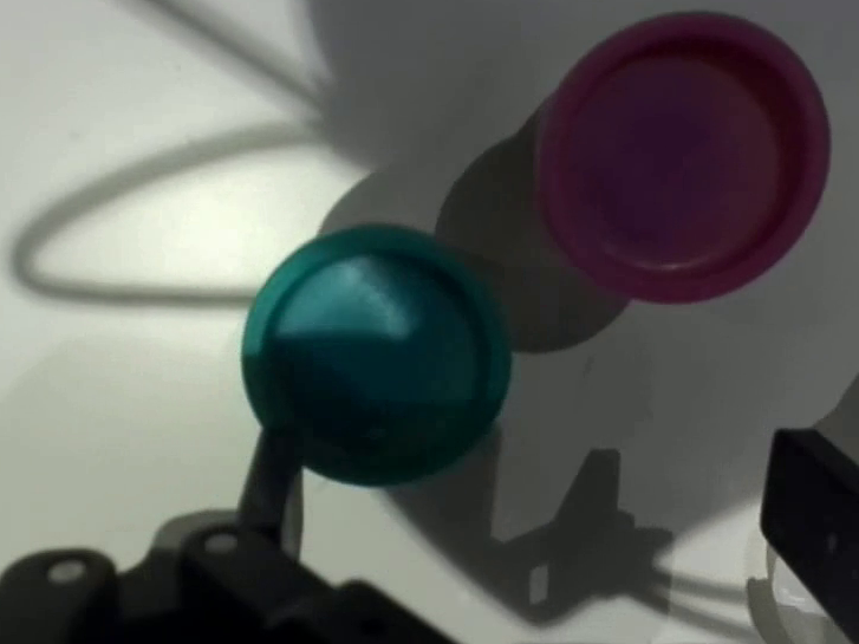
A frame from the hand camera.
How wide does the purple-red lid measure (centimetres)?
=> 5.1
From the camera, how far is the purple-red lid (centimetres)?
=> 16.1
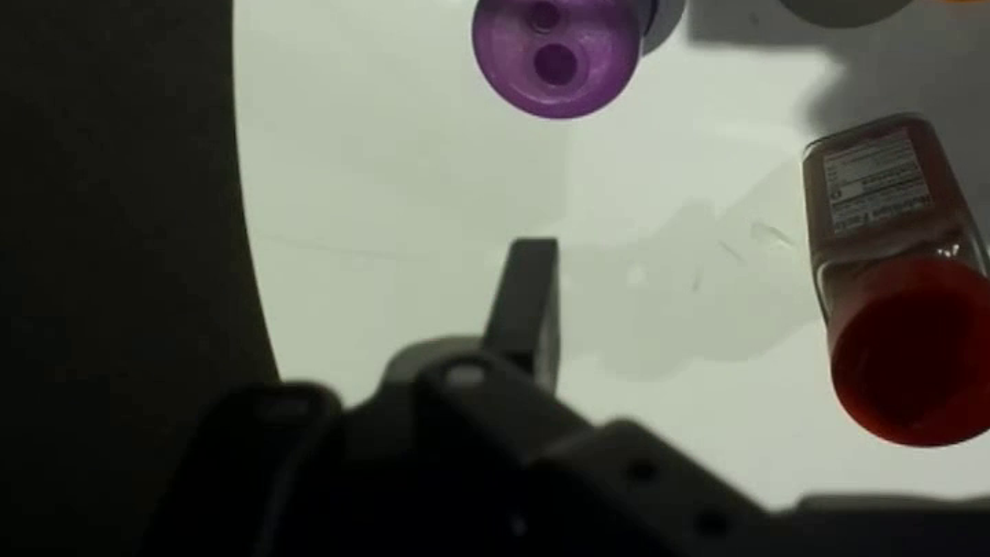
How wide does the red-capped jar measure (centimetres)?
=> 4.3
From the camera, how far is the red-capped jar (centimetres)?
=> 23.3
